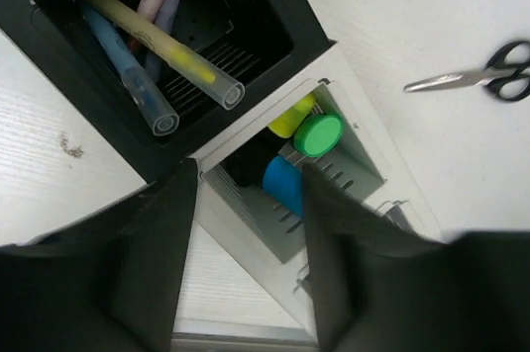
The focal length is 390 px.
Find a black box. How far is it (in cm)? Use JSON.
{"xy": [295, 19], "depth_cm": 17.1}
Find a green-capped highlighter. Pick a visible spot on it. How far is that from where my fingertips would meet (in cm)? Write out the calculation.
Where the fingertips would meet: pixel (247, 167), depth ≈ 14.9 cm
Green-capped highlighter: pixel (318, 135), depth ≈ 19.9 cm
Forward = object depth − fingertip depth = 19.9 − 14.9 = 5.0 cm
Right of the fingertips ≈ 3.5 cm
Down from the fingertips ≈ -1.1 cm
Total distance = √(forward² + right² + down²) = √(5.0² + 3.5² + (-1.1)²) = 6.2 cm
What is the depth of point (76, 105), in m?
0.152
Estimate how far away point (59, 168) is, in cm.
28.3
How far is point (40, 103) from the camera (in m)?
0.266
